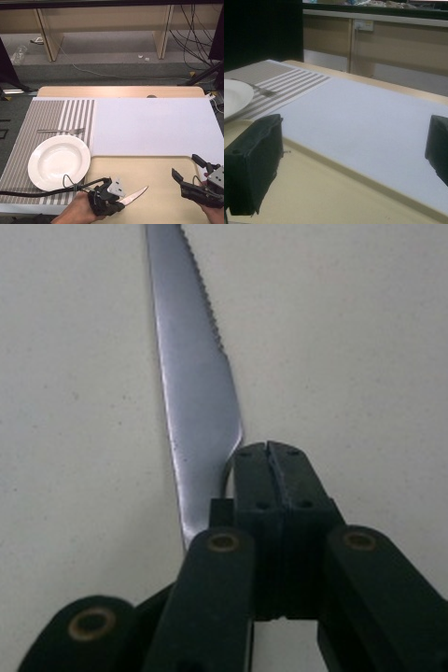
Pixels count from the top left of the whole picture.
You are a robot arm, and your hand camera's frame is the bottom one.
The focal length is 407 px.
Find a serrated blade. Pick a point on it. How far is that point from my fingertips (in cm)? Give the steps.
Where the fingertips would meet: at (268, 474), depth ≈ 11.4 cm
Serrated blade: at (198, 383), depth ≈ 12.4 cm
Ahead = object depth - fingertip depth = 12.4 - 11.4 = 1.0 cm
Right of the fingertips ≈ -2.0 cm
Down from the fingertips ≈ -2.7 cm
Distance = √(ahead² + right² + down²) = √(1.0² + (-2.0)² + (-2.7)²) = 3.5 cm
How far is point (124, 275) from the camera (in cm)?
13.0
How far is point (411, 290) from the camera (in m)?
0.144
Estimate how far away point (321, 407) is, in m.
0.129
